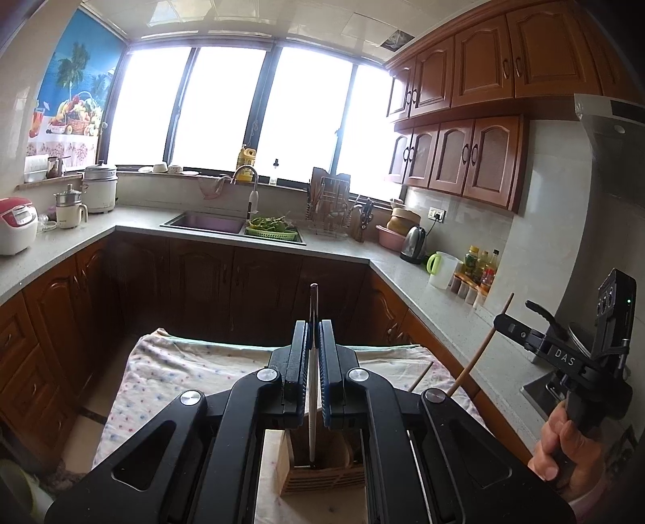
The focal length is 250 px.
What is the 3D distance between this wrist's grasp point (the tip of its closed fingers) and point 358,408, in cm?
6.7

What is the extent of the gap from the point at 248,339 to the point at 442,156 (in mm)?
1544

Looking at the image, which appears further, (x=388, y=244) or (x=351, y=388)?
(x=388, y=244)

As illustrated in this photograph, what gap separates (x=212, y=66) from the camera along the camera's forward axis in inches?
55.28

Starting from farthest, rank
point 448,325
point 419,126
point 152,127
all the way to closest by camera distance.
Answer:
point 152,127 → point 419,126 → point 448,325

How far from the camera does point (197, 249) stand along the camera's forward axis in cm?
116.4

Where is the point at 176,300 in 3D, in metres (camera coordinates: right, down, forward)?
(-0.751, 0.198, 1.245)

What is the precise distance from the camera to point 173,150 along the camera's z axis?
1.612 m

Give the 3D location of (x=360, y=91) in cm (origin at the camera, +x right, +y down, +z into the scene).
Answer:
(41.2, -142.9, 166.2)

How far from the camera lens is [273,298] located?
4.406 ft

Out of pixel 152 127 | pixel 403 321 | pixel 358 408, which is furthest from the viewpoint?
pixel 152 127

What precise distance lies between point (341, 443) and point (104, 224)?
1.451 m

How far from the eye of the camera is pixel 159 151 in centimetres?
157.1

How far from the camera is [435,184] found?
120.9cm

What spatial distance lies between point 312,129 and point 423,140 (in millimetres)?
848

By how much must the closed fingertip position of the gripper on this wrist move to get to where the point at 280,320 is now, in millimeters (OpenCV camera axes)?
(-172, 284, 1272)

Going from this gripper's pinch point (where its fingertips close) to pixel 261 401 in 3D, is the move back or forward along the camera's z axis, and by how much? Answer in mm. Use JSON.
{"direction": "back", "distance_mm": 62}

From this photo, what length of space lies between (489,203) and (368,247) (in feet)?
2.820

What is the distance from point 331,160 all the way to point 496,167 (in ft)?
4.226

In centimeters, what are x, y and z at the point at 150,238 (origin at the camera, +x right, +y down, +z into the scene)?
(-82.6, -13.4, 109.4)

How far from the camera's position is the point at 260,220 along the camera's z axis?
1.396 metres

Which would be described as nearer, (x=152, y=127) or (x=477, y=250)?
(x=477, y=250)

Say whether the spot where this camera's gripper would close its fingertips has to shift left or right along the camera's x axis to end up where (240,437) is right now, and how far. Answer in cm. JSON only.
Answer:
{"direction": "left", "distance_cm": 1.7}

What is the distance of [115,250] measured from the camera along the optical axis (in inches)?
42.17

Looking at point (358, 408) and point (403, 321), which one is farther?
point (403, 321)

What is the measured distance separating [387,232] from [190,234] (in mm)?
1230

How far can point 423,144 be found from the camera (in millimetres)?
1328
